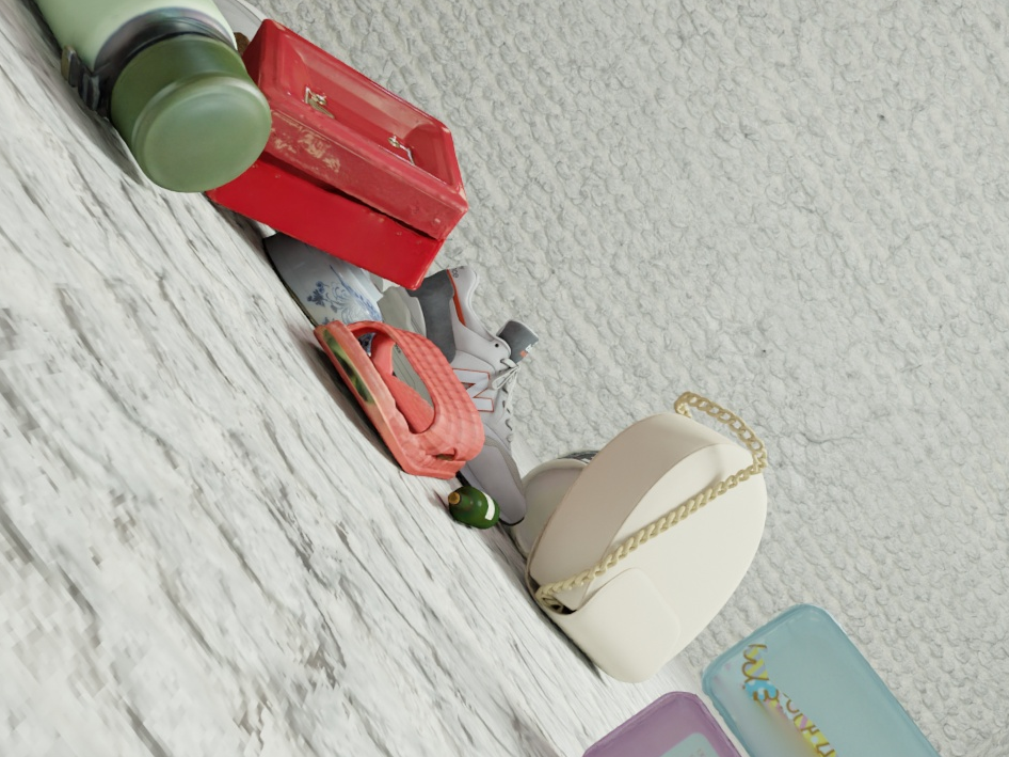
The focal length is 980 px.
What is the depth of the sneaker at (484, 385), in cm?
85.6
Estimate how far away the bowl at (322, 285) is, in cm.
69.7
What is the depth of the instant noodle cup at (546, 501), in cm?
92.1
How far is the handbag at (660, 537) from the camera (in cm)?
80.5
